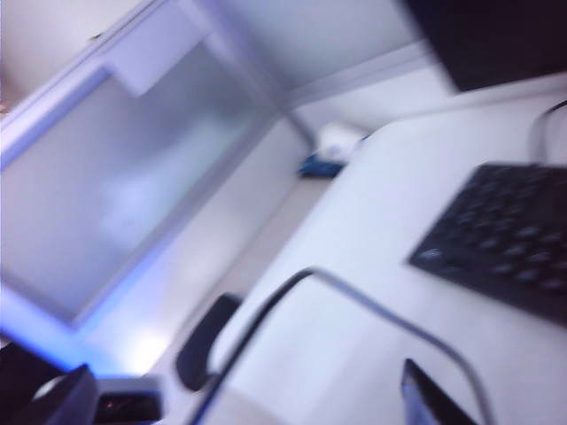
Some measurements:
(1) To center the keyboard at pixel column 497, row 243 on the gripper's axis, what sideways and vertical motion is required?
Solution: right 7.0 inches, down 4.6 inches
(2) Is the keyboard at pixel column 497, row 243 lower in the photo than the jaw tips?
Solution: no
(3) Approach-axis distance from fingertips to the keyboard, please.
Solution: 8.5 inches
